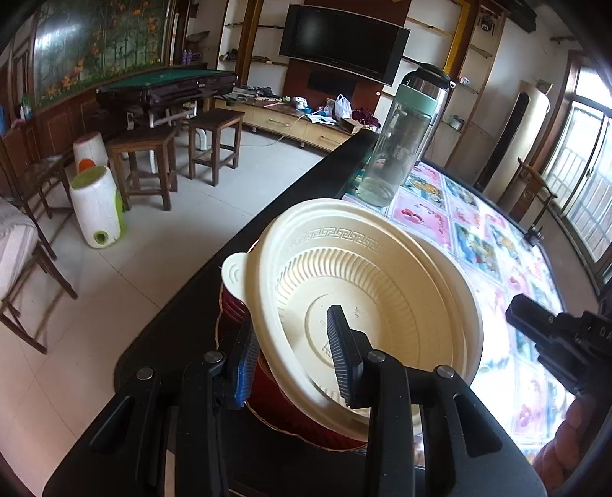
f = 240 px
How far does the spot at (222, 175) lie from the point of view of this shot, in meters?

~1.623 m.

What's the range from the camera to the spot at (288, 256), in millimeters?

~147 mm.

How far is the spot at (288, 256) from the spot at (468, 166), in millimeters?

~2596 mm.

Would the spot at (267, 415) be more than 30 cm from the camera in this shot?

Nope.

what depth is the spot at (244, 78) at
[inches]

~89.6 in.

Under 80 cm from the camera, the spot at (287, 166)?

Nope.

